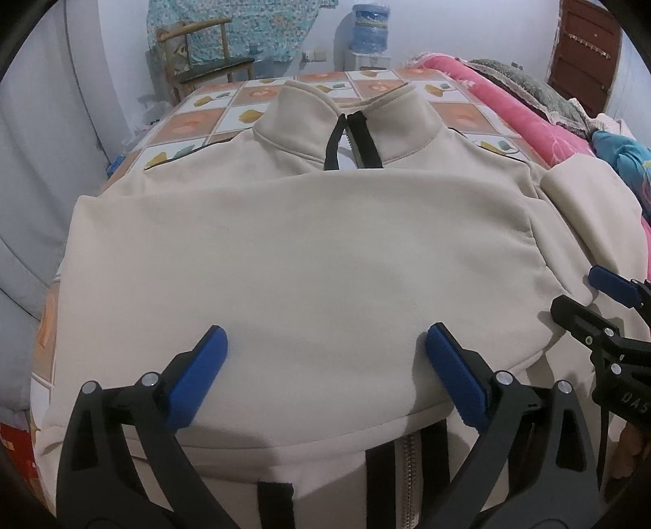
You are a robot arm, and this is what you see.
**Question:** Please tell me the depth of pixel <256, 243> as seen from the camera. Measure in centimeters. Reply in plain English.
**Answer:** Pixel <256, 243> has a depth from the camera of 14.2 cm.

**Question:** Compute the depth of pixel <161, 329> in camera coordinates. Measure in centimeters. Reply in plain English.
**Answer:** Looking through the camera, pixel <161, 329> is about 11.1 cm away.

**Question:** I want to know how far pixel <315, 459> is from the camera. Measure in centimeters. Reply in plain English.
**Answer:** From the lens, pixel <315, 459> is about 8.1 cm away.

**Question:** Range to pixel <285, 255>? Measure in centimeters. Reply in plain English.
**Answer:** The distance between the lens and pixel <285, 255> is 13.8 cm.

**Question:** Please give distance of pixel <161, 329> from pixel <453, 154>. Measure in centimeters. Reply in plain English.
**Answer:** As the crow flies, pixel <161, 329> to pixel <453, 154> is 26.9 cm.

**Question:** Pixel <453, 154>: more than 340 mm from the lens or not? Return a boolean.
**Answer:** false

